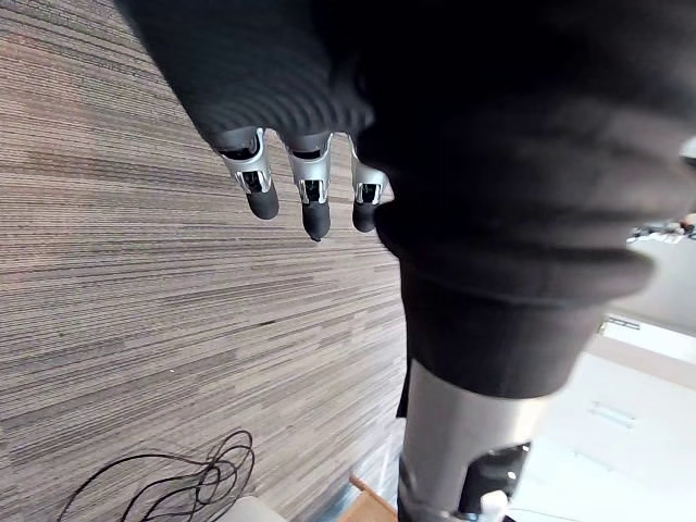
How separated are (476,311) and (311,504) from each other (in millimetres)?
1707

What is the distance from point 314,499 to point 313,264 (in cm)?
112.8

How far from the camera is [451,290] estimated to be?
2.49 inches

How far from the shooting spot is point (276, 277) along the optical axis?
0.873m

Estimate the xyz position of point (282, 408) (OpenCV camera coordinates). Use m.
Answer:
(-0.248, 0.437, 1.058)

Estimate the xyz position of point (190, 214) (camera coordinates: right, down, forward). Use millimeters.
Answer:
(-334, -117, 645)

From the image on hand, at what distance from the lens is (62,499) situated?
61.8 cm

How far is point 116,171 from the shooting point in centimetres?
52.9

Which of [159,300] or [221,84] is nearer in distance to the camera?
[221,84]

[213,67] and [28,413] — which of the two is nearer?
[213,67]

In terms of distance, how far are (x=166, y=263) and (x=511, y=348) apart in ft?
2.323

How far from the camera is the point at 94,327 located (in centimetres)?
57.6

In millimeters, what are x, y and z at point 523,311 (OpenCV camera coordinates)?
(31, 7, 61)

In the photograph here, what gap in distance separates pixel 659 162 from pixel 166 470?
1023mm

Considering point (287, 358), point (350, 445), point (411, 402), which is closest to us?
point (411, 402)

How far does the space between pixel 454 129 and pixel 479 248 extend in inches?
0.79

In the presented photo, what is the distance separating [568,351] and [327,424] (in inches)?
55.17

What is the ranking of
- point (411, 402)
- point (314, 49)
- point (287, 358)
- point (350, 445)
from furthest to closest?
1. point (350, 445)
2. point (287, 358)
3. point (411, 402)
4. point (314, 49)

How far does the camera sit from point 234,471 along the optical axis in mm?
964

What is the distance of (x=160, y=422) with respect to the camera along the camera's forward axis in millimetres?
738

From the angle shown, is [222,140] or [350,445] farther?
[350,445]

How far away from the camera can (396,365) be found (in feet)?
5.614

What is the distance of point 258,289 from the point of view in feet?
2.752
